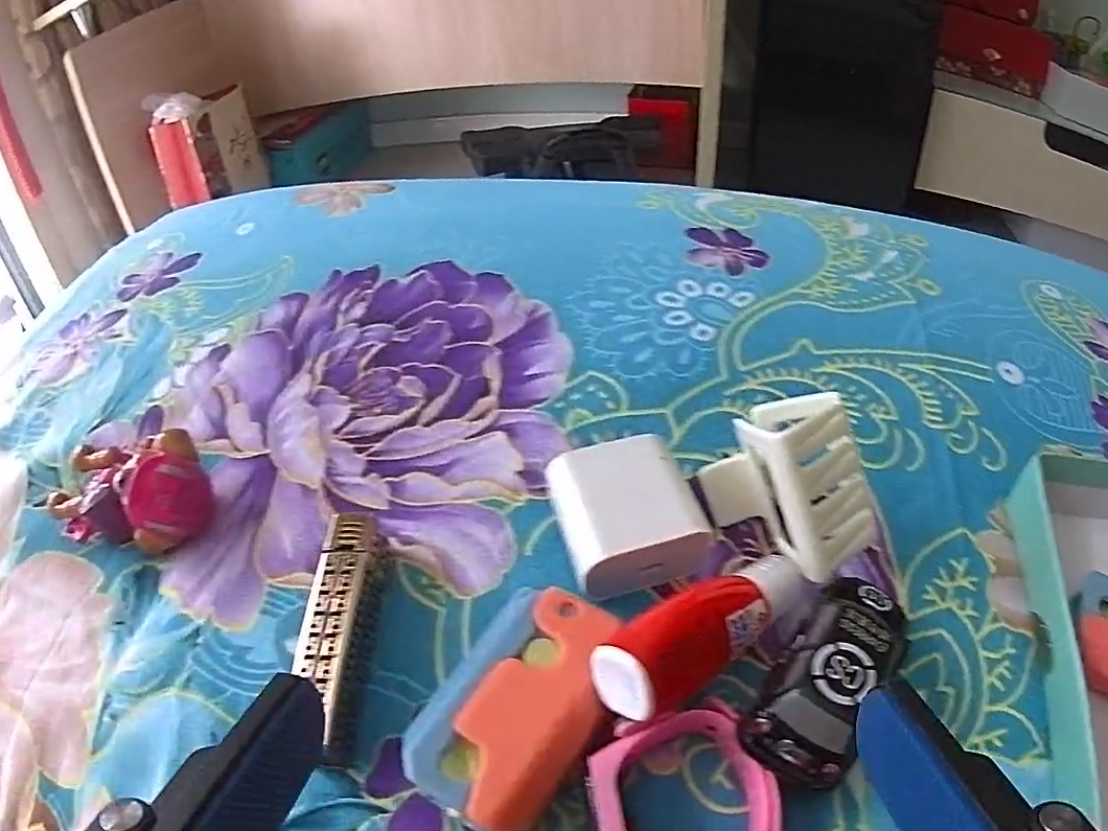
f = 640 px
Suppose the fingers open to 10 cm. Is the white charger at (627, 518) too wide to slip between them?
(A) No
(B) Yes
A

Compared to the black toy car at (836, 675), does the gold brush at (345, 623) lie to the left or the right in this wrist-camera image?
(A) left
(B) right
A

Should the cream comb clip at (805, 477) go left or right if it is to be horizontally centred in this photo?
(A) right
(B) left
B

The white charger at (627, 518) doesn't move. Which way, right or left, does the cream comb clip at (805, 477) need to travel in the image to reach it?
(A) left
(B) right
A

As the frame is displayed, does the cream comb clip at (805, 477) sit down or up from the black toy car at (836, 675)?
(A) down
(B) up
B

